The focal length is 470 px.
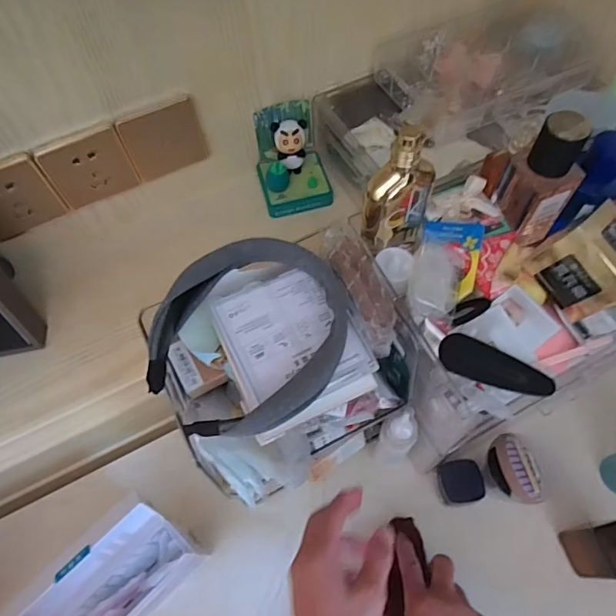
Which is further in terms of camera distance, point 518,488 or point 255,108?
point 255,108

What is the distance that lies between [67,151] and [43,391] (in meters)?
0.252

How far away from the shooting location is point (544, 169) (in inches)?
14.88

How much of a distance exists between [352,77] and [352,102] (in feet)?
0.094

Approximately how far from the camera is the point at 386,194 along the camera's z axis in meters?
0.368

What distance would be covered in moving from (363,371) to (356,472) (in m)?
0.221

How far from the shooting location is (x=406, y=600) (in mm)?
437

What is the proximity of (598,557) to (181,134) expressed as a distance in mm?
604

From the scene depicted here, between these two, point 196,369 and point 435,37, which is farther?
point 435,37

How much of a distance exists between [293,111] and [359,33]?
0.118 m

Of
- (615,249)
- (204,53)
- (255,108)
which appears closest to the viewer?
(615,249)

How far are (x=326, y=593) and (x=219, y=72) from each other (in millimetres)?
499

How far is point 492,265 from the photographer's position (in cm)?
39.5

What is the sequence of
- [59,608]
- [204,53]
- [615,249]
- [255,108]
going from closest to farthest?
[615,249] < [59,608] < [204,53] < [255,108]

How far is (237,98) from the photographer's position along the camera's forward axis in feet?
1.758

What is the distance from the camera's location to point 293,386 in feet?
1.079

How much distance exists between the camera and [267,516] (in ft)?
1.746

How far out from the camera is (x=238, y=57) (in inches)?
19.65

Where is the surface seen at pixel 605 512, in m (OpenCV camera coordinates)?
(0.332, 0.228, 0.527)

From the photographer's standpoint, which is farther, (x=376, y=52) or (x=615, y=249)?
(x=376, y=52)

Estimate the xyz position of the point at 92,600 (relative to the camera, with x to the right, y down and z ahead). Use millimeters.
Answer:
(-190, 258, 417)

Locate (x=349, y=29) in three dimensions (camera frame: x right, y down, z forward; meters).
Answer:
(0.049, -0.325, 0.553)

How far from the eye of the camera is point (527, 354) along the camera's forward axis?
372 millimetres
